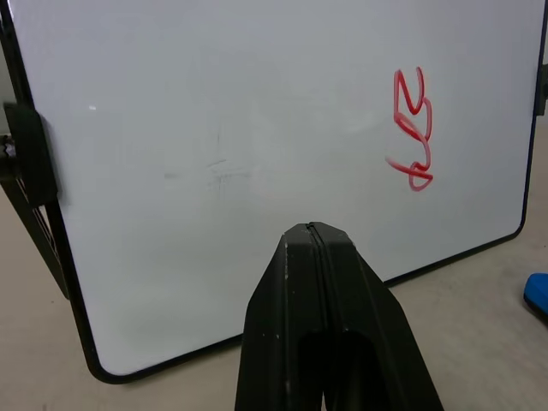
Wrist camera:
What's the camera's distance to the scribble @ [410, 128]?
18.2 cm.

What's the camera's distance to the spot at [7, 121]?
10.6 cm.

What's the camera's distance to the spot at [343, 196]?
17.2 cm.

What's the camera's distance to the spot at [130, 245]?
13.3 cm.

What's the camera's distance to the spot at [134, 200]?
13.0 cm.

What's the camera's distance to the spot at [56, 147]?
11.7 cm.

